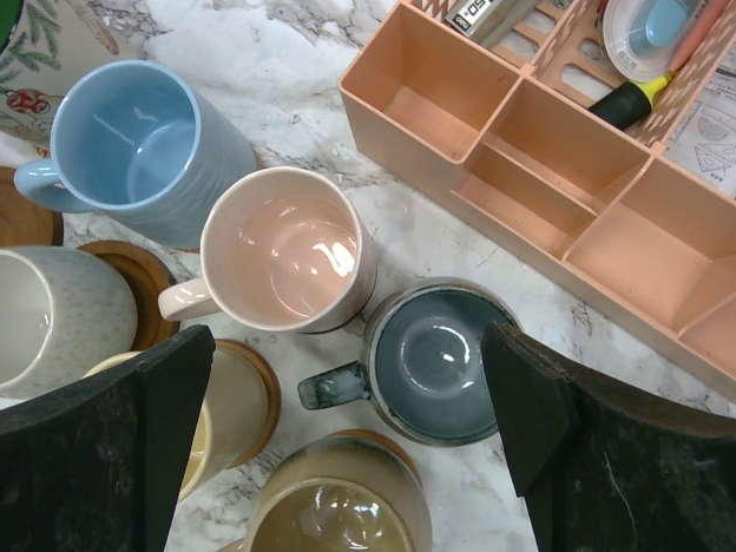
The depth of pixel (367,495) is 0.223 m.
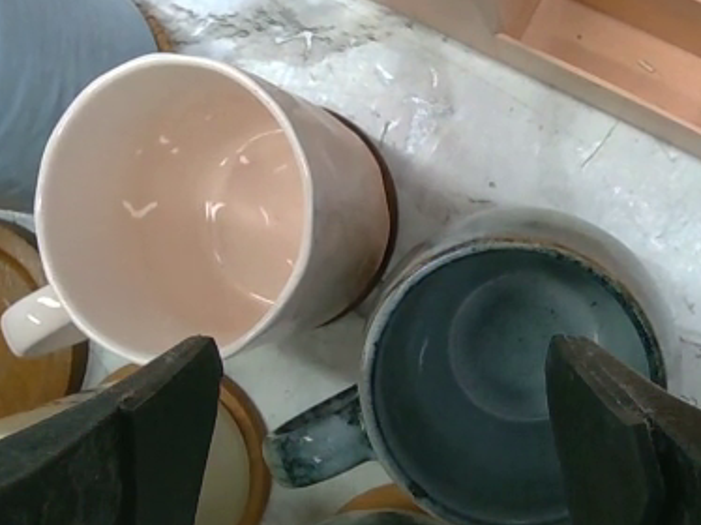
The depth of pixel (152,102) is 0.230 m.
